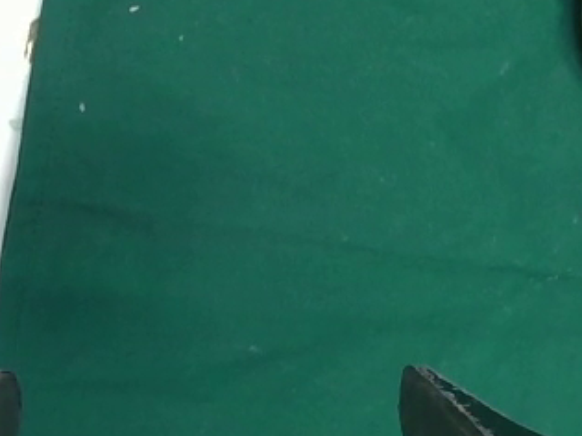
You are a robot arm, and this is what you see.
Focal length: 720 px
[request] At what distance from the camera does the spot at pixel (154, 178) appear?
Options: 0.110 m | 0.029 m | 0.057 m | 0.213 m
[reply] 0.213 m
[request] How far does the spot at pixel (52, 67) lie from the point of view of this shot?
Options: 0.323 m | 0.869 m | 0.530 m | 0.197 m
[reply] 0.197 m
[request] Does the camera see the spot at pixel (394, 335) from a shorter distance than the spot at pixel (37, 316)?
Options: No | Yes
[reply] No
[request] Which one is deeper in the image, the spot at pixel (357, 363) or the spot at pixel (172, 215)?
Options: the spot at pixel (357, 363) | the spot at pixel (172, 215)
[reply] the spot at pixel (357, 363)
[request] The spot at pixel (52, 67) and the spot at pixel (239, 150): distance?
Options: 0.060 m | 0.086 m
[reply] 0.060 m
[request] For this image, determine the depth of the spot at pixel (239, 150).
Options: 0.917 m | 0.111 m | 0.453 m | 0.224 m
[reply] 0.224 m
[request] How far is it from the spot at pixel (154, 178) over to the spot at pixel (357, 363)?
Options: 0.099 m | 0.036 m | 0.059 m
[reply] 0.099 m
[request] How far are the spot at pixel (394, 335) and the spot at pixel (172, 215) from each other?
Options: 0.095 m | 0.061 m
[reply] 0.095 m
